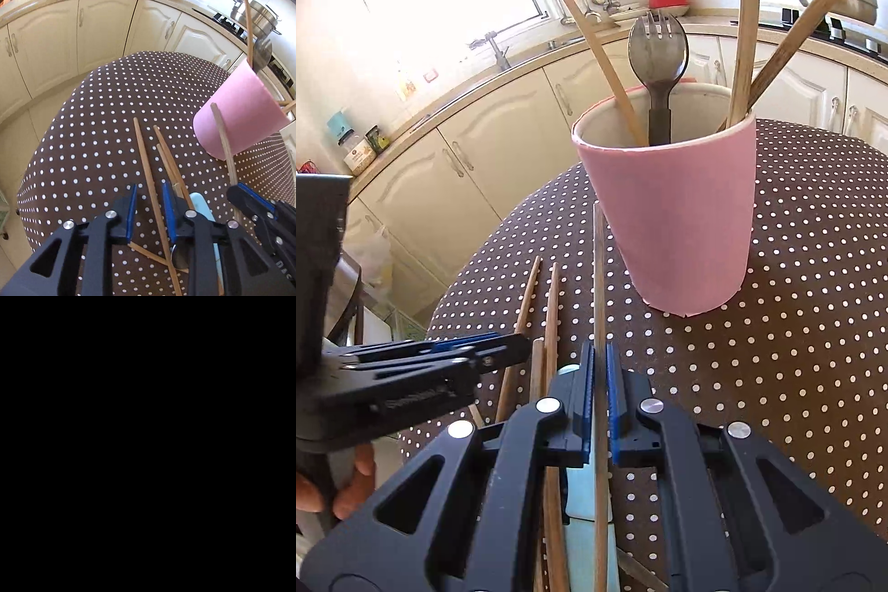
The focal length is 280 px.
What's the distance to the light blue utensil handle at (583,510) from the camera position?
114 mm
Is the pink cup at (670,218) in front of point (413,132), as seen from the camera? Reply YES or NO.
YES
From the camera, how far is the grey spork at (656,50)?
98 mm
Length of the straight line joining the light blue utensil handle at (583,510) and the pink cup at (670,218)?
145 mm
